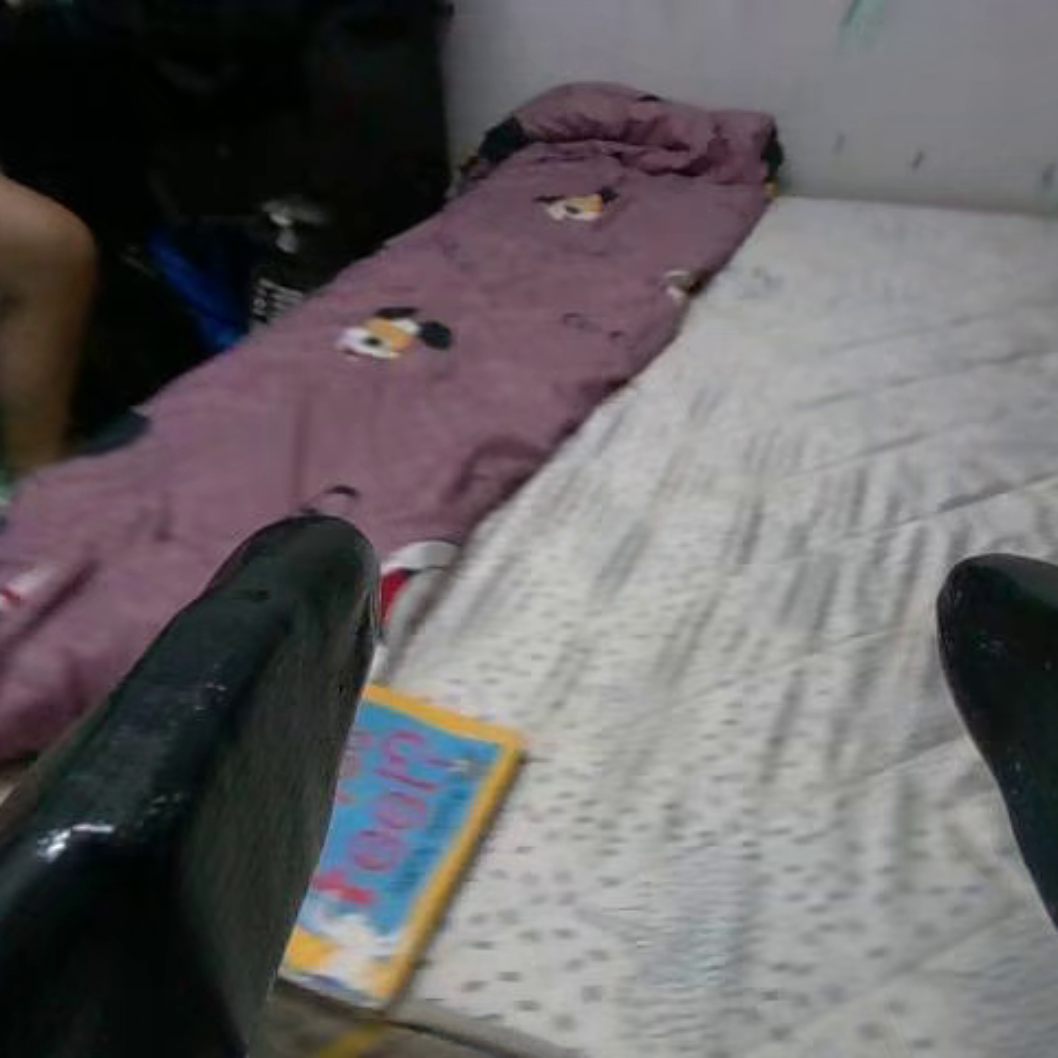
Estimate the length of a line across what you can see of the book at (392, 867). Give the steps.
Real span ≈ 16.9 cm
Edge pixels: (345, 1002), (449, 709)
Span in pixels = sqrt((449 - 345)^2 + (1002 - 709)^2) = 311 px
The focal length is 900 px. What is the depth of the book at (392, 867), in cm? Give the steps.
Depth = focal length * real span / span in pixels = 900 * 16.9 / 311 = 48.9 cm
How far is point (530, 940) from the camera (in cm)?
43.2
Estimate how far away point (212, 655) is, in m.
0.068
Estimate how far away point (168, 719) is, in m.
0.061
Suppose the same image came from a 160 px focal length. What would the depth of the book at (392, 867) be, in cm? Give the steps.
Depth = focal length * real span / span in pixels = 160 * 16.9 / 311 = 8.7 cm
